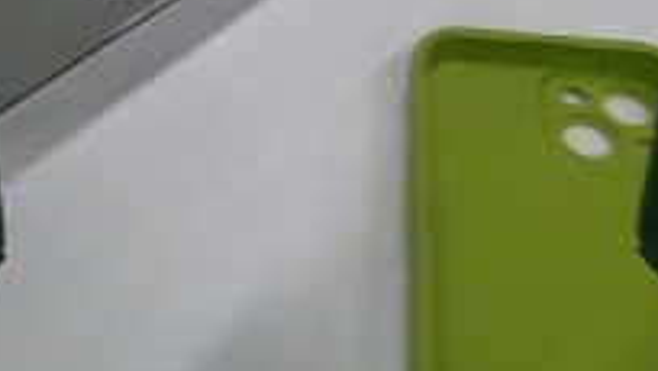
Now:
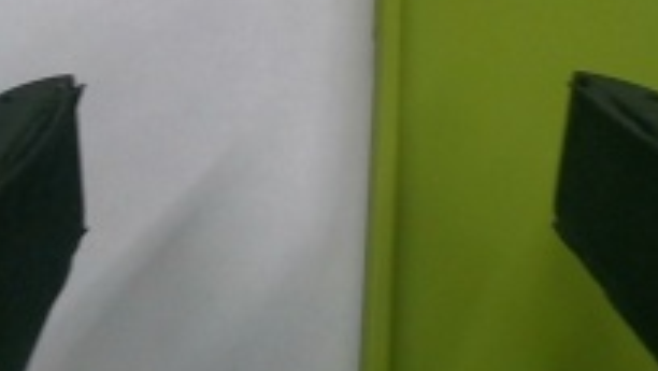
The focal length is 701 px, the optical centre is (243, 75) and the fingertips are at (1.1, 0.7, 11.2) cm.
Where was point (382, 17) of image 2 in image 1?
[414, 211]
